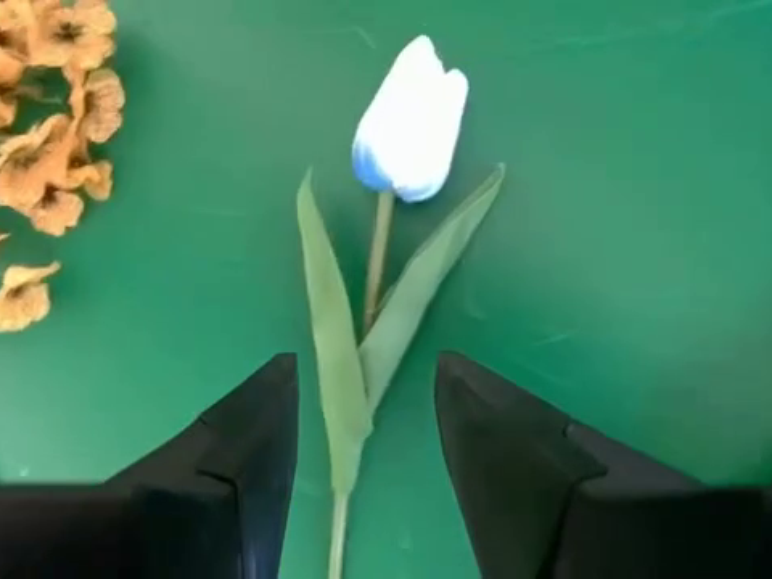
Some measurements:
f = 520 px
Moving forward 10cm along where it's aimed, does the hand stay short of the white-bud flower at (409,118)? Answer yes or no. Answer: no
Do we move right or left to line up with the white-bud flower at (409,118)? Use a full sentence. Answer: The lateral correction needed for the white-bud flower at (409,118) is to the right.
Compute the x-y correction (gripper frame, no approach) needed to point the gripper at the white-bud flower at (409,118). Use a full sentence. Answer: To center the white-bud flower at (409,118) on the tool axis, the gripper moves 1.6cm right and 4.8cm up.
